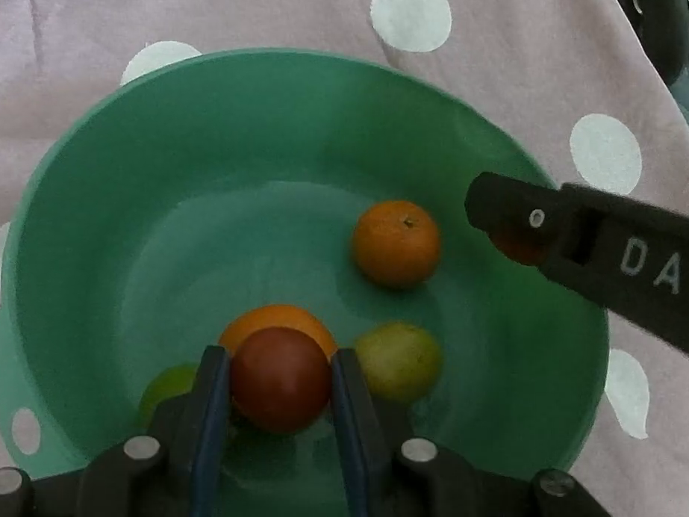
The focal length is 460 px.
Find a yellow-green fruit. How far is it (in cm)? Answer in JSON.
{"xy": [401, 361], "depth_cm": 16.1}
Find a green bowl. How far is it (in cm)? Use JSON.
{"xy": [76, 237], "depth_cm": 15.3}
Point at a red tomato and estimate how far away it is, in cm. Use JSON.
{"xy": [281, 387], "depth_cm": 11.4}
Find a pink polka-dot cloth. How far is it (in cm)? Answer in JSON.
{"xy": [61, 6], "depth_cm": 25.4}
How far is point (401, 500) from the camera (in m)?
0.068
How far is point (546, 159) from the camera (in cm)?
29.8
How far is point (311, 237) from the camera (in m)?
0.224
